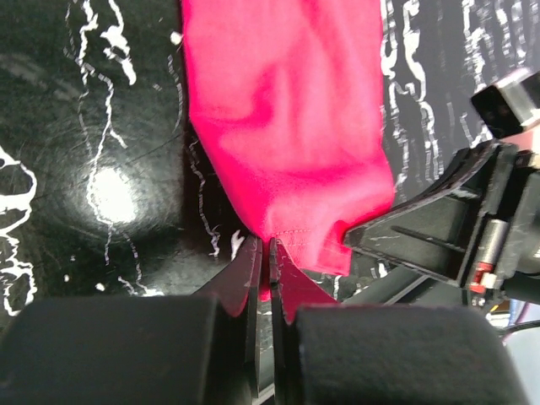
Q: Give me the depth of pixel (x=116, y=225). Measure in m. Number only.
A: 0.16
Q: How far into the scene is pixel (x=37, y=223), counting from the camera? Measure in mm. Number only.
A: 141
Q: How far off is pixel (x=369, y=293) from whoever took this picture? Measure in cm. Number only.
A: 29
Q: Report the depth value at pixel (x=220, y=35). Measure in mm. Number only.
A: 184
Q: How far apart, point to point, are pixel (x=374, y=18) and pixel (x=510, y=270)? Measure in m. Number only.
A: 0.21
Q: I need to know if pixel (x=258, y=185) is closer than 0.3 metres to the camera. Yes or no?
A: yes
